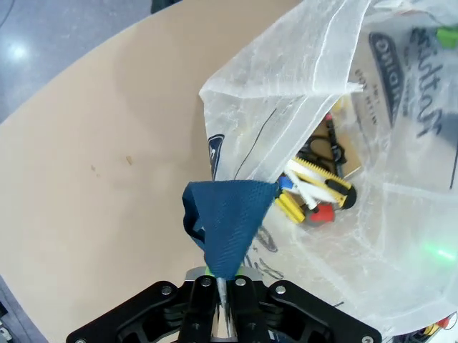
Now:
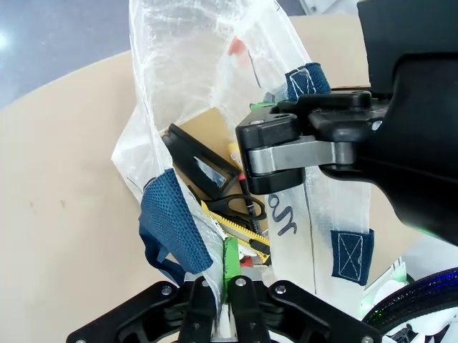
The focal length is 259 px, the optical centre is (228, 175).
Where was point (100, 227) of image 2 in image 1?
[174, 175]
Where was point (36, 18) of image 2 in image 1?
[56, 15]
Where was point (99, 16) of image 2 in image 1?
[120, 0]
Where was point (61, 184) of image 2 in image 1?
[126, 138]
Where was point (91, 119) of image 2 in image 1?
[149, 69]
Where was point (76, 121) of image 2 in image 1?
[134, 74]
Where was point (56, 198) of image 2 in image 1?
[122, 154]
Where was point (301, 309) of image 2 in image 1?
on the gripper
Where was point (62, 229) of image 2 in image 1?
[132, 185]
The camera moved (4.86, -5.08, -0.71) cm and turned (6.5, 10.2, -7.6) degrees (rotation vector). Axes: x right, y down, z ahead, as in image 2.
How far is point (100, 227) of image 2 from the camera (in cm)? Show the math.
Match in image 1: (174, 175)
Lens distortion: too large to triangulate
Estimated depth ≈ 34.3 cm
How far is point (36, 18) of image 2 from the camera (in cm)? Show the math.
Match in image 1: (56, 15)
Lens distortion: too large to triangulate
Estimated depth ≈ 100.6 cm
